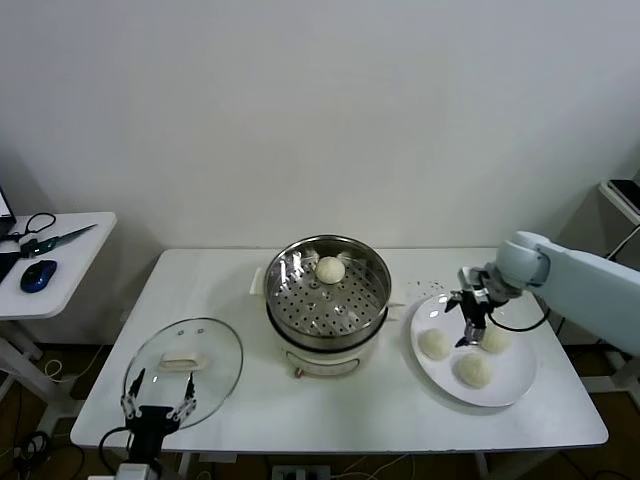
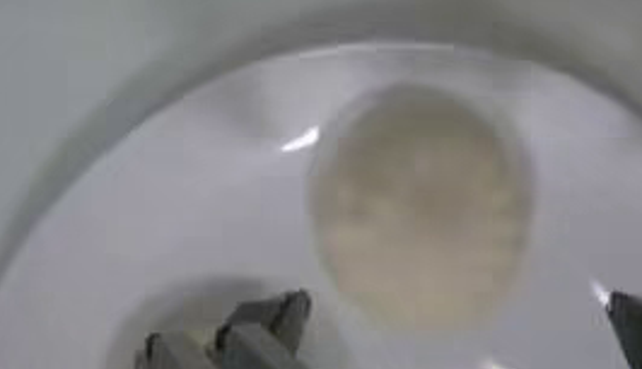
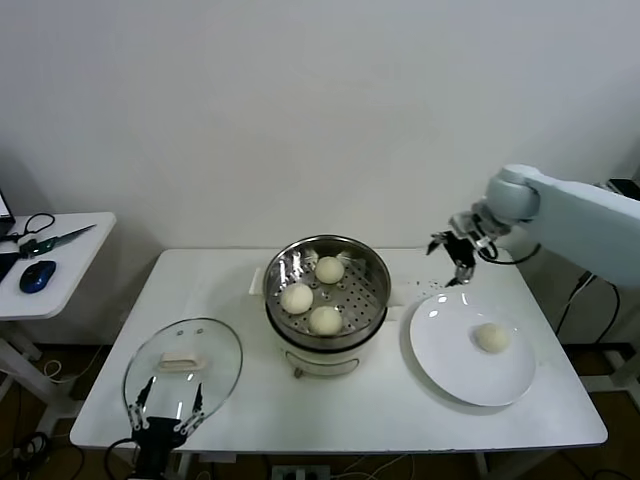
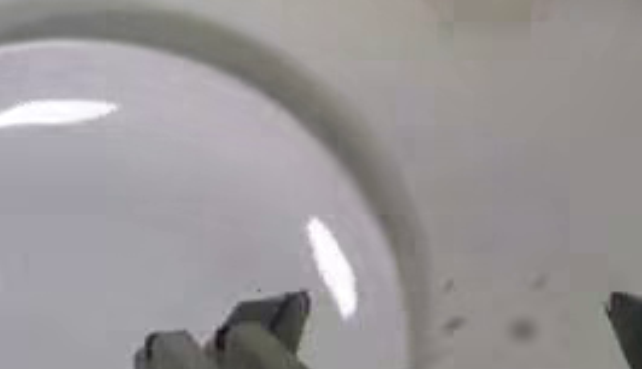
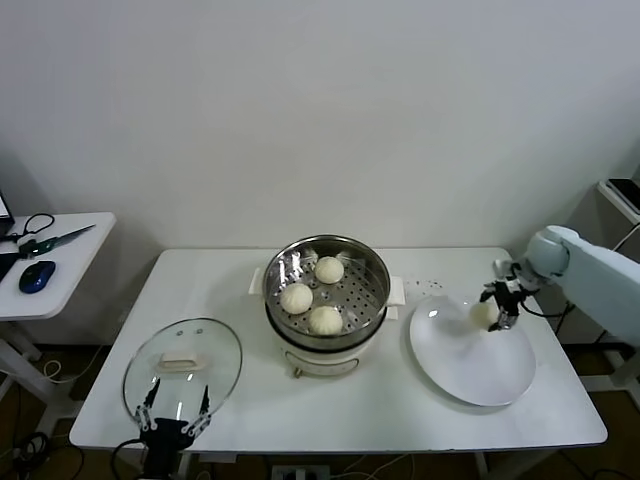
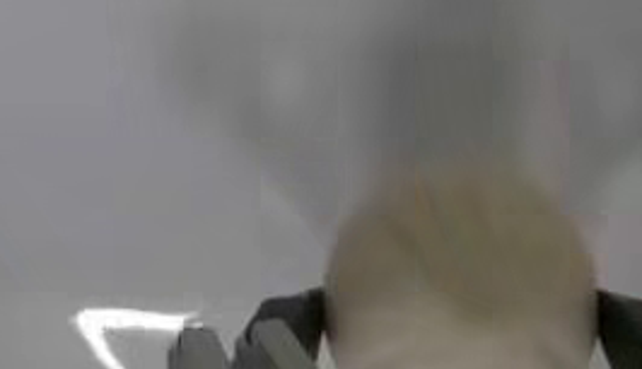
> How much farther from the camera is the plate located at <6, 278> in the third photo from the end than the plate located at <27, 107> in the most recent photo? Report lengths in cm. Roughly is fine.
12 cm
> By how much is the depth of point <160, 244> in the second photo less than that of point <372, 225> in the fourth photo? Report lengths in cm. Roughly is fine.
10 cm
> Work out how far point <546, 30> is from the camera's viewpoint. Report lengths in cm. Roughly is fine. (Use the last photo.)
about 28 cm
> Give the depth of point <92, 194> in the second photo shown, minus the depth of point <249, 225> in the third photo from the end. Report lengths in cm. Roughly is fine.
-12 cm
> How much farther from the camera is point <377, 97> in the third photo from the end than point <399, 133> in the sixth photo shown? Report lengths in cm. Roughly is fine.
15 cm
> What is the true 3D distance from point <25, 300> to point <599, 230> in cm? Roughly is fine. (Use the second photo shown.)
about 21 cm
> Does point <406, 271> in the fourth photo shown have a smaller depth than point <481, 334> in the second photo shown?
no
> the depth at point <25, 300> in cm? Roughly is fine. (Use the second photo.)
about 30 cm
